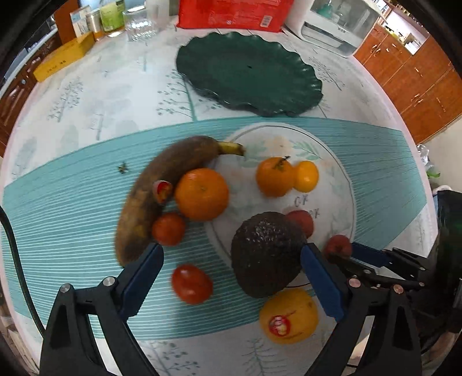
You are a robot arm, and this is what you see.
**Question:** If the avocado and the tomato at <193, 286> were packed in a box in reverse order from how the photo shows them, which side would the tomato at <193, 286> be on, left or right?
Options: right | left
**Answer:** right

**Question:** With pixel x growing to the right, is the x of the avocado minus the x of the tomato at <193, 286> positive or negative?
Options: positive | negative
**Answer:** positive

